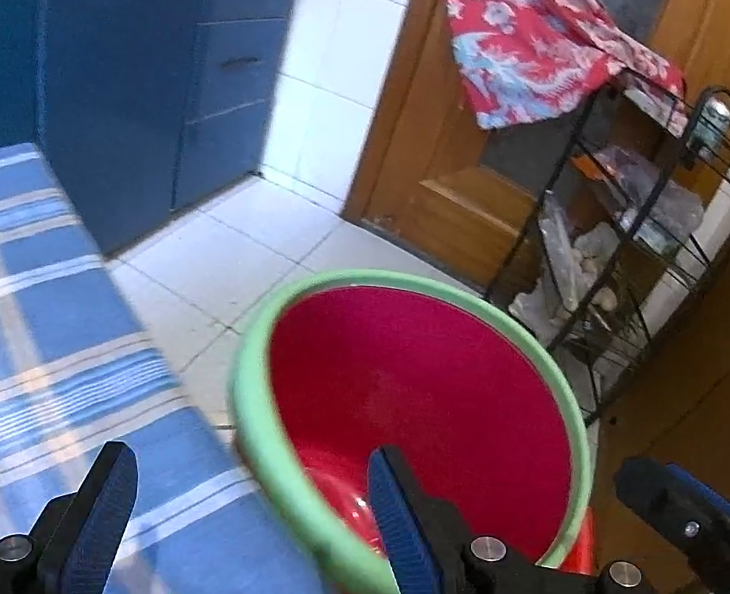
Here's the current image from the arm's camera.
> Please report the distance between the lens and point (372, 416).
44.9cm
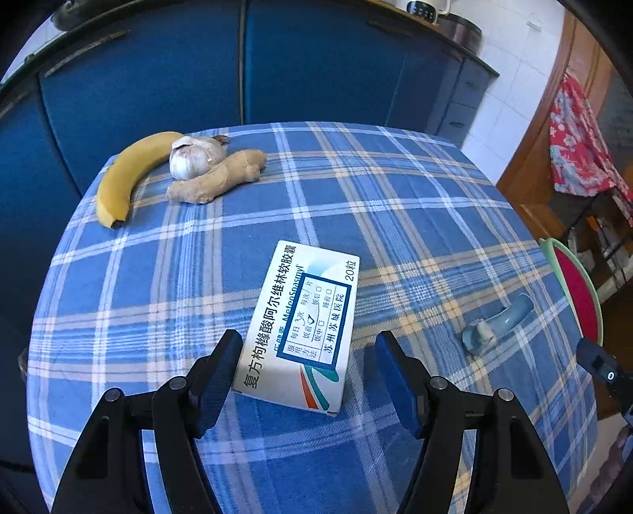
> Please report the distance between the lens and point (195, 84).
31.0cm
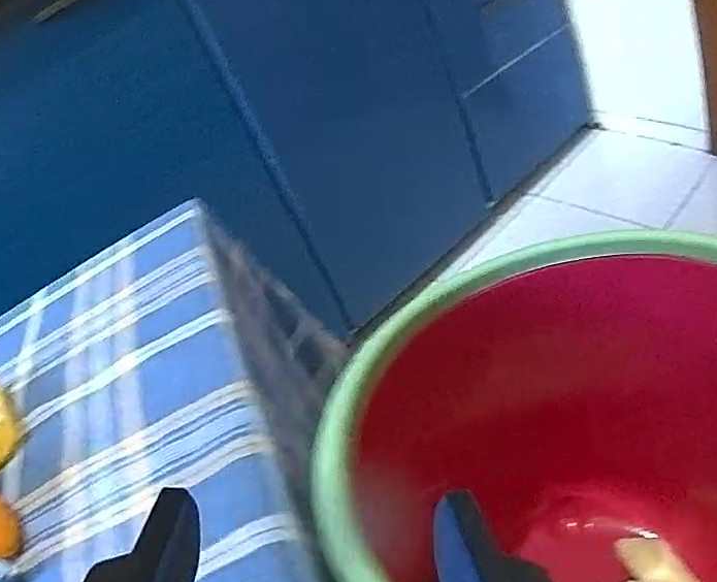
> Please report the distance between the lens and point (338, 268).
103.0cm
